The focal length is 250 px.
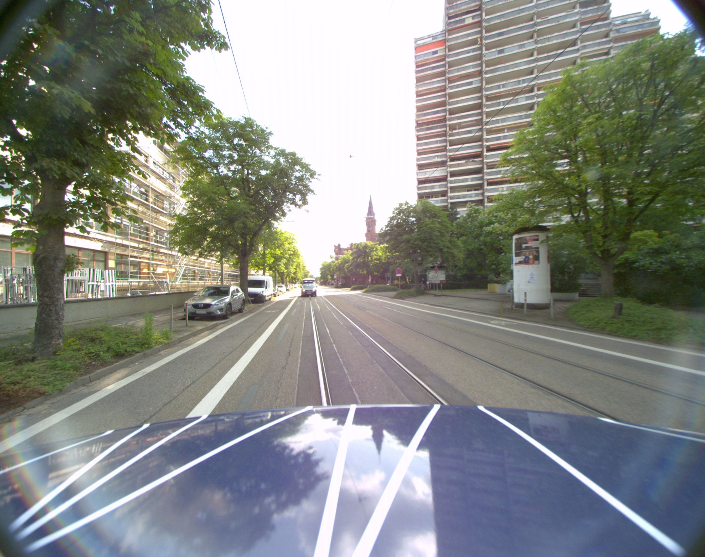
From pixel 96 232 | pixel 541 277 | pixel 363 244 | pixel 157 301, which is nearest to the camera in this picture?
pixel 96 232

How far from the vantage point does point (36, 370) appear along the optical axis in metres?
4.37

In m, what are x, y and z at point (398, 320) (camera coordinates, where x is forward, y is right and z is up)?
(10.50, 1.89, -1.65)

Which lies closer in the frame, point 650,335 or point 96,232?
point 96,232

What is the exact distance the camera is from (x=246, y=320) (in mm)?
12173

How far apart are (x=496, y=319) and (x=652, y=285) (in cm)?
830

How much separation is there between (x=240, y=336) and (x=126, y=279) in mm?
24729

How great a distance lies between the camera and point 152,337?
6.41 m

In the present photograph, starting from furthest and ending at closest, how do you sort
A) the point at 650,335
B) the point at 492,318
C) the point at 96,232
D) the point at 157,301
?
the point at 157,301, the point at 492,318, the point at 650,335, the point at 96,232

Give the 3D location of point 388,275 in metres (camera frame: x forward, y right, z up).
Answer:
(52.94, 7.40, 1.12)

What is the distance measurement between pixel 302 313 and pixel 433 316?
7.02 meters

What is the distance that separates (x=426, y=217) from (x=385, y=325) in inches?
705

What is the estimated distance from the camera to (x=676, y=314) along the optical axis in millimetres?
6631

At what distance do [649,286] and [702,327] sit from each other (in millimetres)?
8249

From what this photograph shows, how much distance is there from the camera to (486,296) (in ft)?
62.8

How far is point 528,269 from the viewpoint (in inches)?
474

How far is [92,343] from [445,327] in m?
9.50

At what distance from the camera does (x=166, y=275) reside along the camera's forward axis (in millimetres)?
28364

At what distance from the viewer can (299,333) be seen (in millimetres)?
8487

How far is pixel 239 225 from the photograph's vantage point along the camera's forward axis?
44.5 ft

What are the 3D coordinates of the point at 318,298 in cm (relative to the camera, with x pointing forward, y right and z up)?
(2587, -372, -181)

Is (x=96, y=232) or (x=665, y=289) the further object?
(x=665, y=289)

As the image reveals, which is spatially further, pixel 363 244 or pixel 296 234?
pixel 363 244
